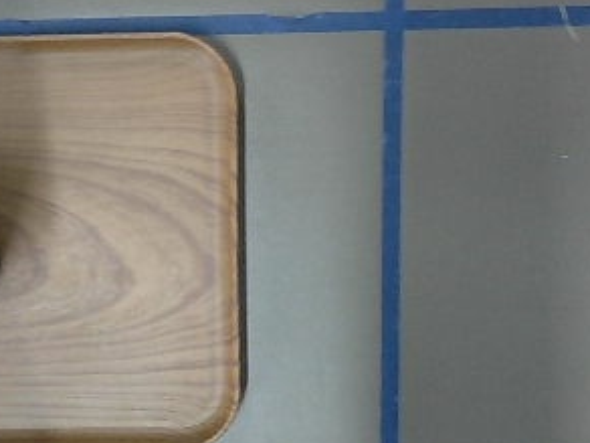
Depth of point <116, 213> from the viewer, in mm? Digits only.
494
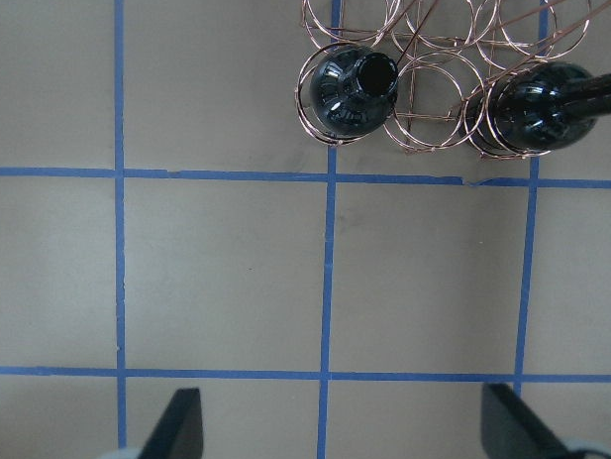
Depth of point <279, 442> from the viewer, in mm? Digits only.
564
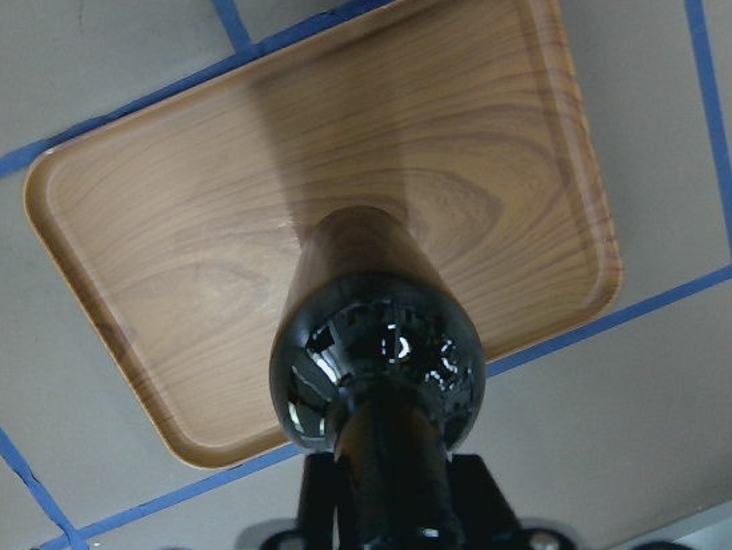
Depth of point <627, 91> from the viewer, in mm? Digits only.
363
